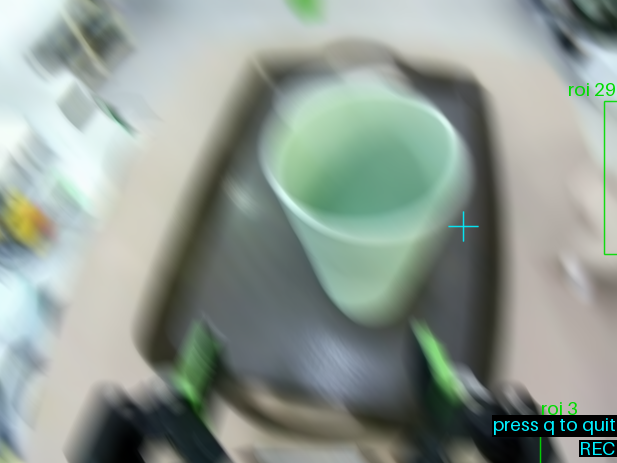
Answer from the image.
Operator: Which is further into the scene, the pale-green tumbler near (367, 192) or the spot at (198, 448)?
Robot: the pale-green tumbler near (367, 192)
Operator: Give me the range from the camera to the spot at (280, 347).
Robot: 10.6 in
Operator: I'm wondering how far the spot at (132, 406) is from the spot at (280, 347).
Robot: 7.5 in
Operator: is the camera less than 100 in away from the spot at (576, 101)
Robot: yes
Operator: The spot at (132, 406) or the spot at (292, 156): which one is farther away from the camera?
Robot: the spot at (292, 156)
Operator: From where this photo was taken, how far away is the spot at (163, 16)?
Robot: 98.9 in
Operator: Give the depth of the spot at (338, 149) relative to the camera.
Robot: 7.8 in
